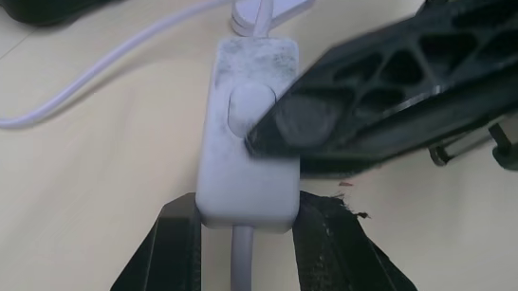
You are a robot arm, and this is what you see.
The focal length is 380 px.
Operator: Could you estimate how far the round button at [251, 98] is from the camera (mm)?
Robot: Roughly 89 millimetres from the viewpoint.
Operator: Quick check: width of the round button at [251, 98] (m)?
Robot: My estimate is 0.013 metres.
